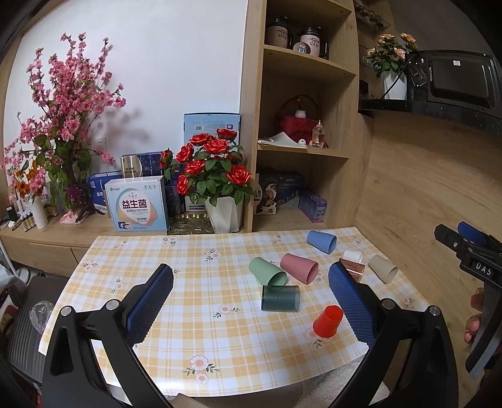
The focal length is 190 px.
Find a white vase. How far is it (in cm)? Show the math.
Location: (225, 217)
Endpoints: (208, 215), (241, 215)
Span in pixels = 241 - 208 = 33 px
True span ≈ 13.4 cm
Depth = focal length × true span / span in pixels = 190 × 13.4 / 33 = 77.2 cm
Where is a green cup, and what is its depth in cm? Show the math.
Location: (267, 274)
Endpoints: (261, 284), (272, 263)
Span in pixels = √((272 - 261)² + (284 - 263)²) = 24 px
True span ≈ 6.4 cm
Depth = focal length × true span / span in pixels = 190 × 6.4 / 24 = 50.7 cm
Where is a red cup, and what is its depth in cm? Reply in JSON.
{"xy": [325, 326], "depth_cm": 35.5}
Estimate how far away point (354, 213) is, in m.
0.864
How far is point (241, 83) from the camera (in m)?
0.847
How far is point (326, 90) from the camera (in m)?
0.808
